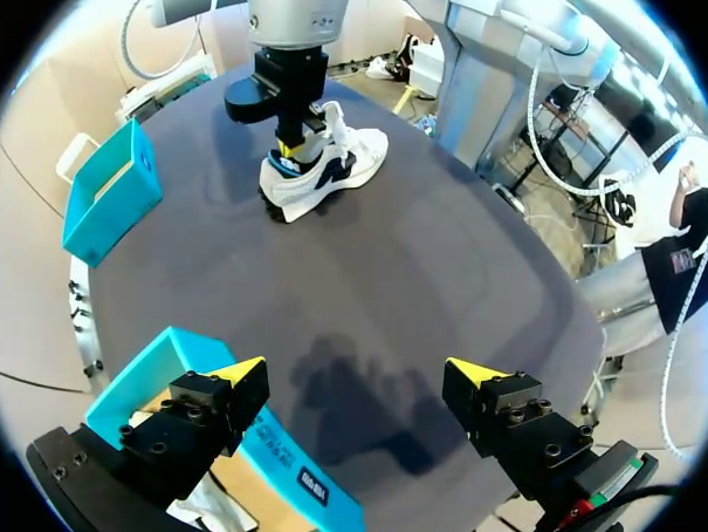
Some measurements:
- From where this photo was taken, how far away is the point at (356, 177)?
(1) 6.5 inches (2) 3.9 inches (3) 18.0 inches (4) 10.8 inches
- (3) 18.0 inches
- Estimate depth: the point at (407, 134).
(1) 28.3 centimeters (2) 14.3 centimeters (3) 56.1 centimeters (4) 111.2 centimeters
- (3) 56.1 centimeters
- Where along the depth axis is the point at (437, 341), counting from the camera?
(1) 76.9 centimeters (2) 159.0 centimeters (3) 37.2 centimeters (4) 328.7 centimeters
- (3) 37.2 centimeters
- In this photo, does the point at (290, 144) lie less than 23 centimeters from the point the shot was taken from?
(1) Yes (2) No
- (2) No
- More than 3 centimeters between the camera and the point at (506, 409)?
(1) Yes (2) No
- (1) Yes
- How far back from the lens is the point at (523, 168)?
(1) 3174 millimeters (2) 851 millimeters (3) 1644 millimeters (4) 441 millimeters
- (3) 1644 millimeters
